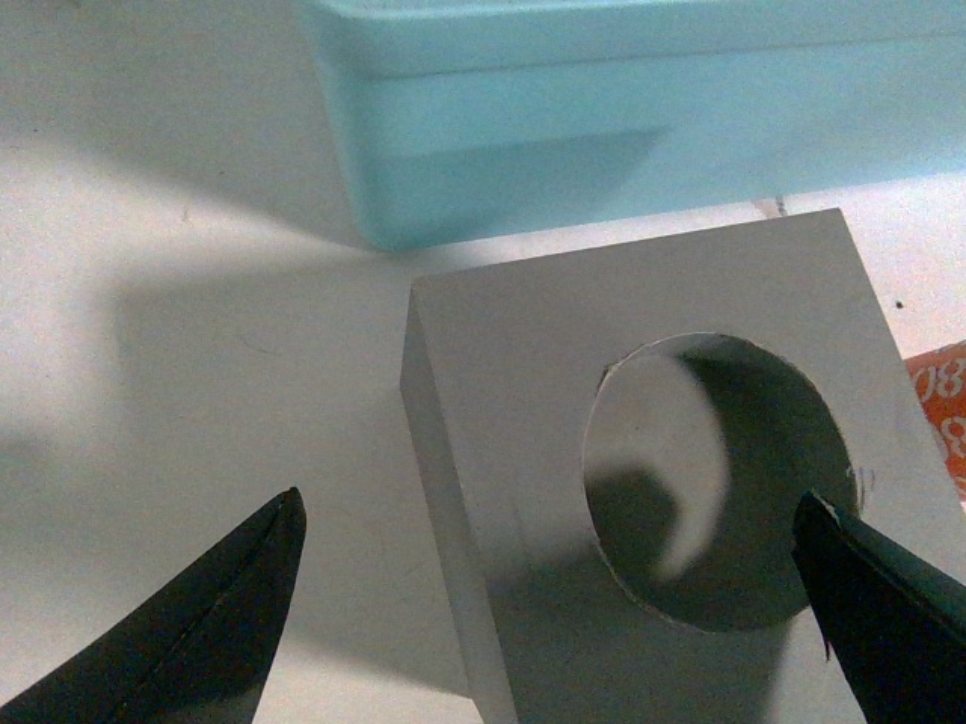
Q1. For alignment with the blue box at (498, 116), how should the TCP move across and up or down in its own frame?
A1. 6 millimeters left, 53 millimeters up.

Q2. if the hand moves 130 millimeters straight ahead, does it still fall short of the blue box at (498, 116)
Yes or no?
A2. No.

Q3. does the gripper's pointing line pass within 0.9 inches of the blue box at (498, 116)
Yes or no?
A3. No.

